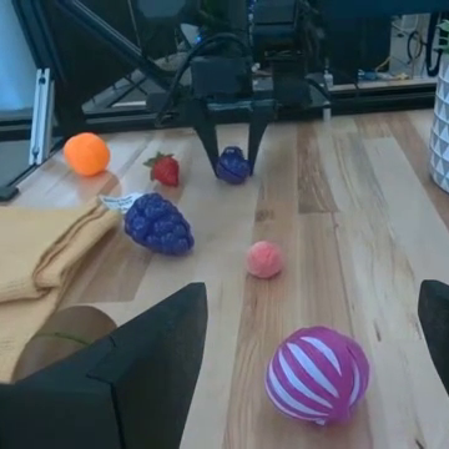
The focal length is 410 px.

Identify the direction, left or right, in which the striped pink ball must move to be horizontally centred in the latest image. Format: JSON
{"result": "left"}
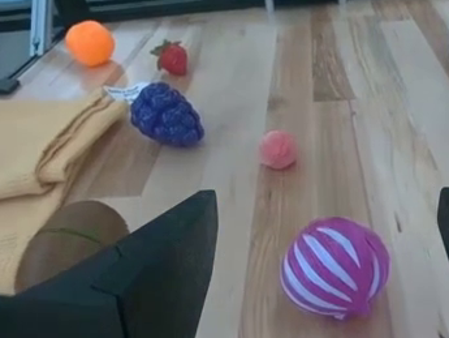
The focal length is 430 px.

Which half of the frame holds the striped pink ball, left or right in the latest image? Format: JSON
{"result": "right"}
